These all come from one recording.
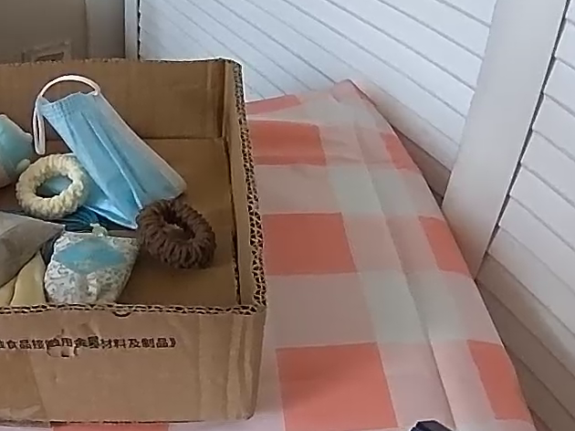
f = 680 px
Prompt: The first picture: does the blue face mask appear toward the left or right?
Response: left

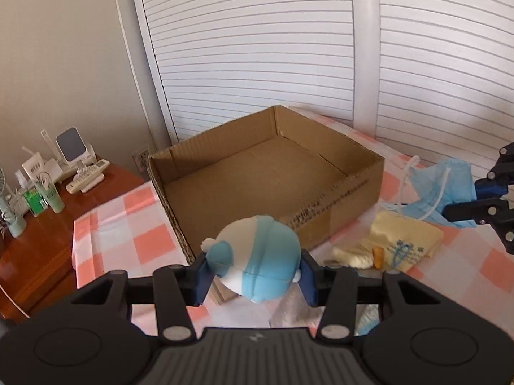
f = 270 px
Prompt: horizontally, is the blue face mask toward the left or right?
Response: right

